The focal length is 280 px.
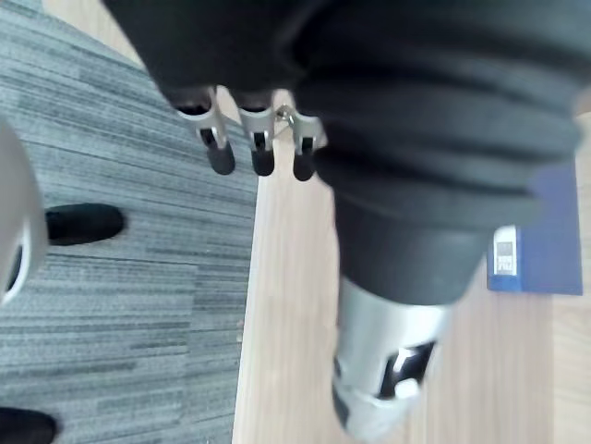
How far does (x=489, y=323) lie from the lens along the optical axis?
0.344m

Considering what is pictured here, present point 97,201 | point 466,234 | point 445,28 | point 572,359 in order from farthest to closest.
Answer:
point 97,201
point 572,359
point 466,234
point 445,28

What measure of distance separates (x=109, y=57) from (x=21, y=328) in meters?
0.491

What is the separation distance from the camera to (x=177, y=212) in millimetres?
570

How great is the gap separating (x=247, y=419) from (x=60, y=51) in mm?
769

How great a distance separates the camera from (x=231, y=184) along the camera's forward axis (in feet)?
2.079

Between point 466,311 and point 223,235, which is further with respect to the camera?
point 223,235

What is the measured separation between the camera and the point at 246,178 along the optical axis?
655 mm

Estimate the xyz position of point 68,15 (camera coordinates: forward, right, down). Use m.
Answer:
(0.417, -0.355, -0.323)

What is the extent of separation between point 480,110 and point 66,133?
2.083 ft

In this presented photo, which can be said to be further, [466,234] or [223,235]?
[223,235]

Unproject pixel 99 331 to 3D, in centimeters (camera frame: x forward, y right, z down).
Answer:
(48.9, -35.8, 17.8)

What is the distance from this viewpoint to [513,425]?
1.176ft

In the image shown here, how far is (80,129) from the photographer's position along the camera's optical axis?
1.618 feet

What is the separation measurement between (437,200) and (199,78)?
0.057m

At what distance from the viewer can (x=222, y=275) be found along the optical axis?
0.611 m

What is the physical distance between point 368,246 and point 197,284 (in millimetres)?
581

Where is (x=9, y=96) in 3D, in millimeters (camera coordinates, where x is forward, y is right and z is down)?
(443, -475, -214)

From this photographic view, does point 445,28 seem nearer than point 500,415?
Yes

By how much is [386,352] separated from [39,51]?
699 mm

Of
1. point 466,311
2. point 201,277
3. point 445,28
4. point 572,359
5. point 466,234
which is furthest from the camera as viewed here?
point 201,277

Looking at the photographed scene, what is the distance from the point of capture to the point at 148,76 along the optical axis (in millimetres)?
556

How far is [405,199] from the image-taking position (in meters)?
0.053
